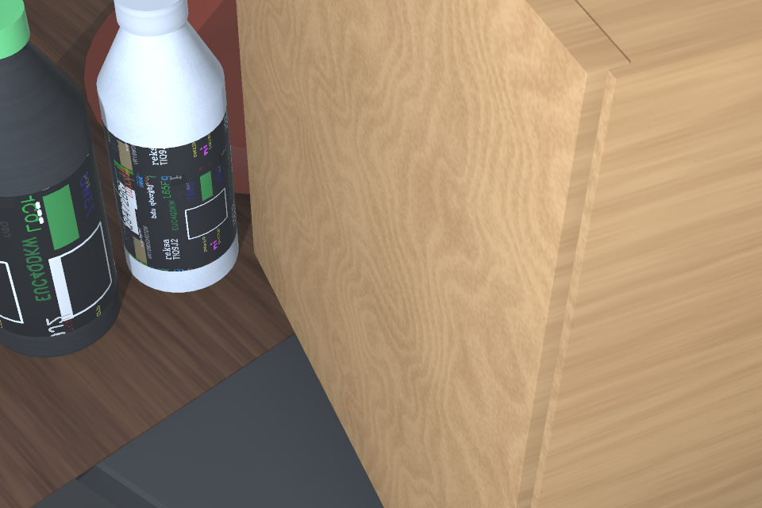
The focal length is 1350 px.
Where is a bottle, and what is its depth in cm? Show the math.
Pixel: (168, 148)
Edges: (107, 150), (229, 138)
Apparent span = sqrt((229 - 107)^2 + (150 - 138)^2) = 123 px
Real span ≈ 5.4 cm
Distance from the camera = focal length * real span / apparent span = 1350 * 5.4 / 123 = 59.3 cm
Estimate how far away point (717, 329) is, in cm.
38.4
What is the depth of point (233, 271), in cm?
66.4
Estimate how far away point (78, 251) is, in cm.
58.8
